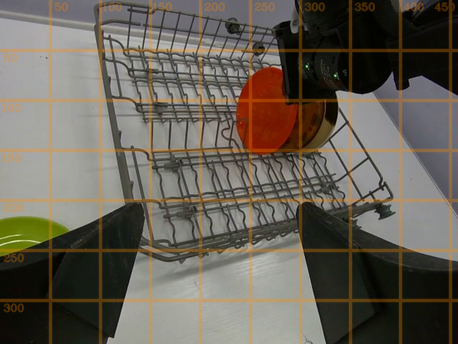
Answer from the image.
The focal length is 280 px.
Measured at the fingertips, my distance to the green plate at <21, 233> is thirty centimetres.
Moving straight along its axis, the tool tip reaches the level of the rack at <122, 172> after thirteen centimetres.
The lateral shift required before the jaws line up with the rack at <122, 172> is twelve centimetres to the left.
